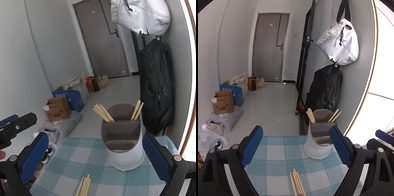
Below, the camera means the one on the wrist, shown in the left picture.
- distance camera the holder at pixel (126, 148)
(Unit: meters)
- About 0.269 m
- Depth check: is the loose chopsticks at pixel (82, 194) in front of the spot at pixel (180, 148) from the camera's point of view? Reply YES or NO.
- YES
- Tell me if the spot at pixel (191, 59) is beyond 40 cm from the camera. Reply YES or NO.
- NO
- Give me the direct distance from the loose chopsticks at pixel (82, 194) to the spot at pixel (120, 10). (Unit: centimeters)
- About 59.9 cm
